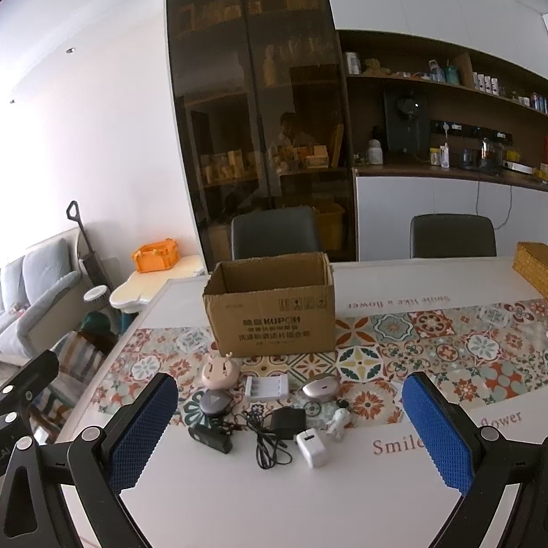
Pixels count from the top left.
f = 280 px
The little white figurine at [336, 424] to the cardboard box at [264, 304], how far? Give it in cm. 23.0 centimetres
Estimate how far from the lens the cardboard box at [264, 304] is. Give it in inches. 18.7 inches
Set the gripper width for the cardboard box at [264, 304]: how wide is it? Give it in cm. 23.0 centimetres
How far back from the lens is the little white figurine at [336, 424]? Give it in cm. 37.1 centimetres
